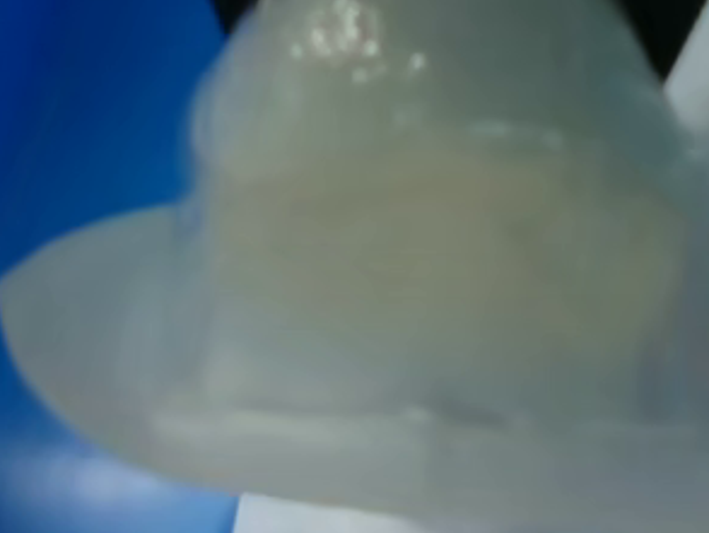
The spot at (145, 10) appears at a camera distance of 29.7 cm.
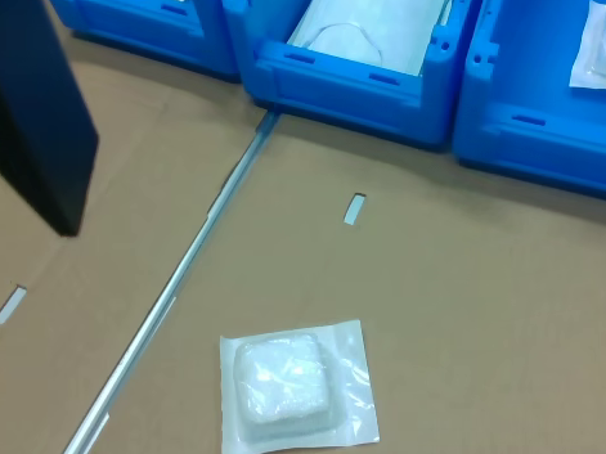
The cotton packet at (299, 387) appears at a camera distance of 42.7 cm.
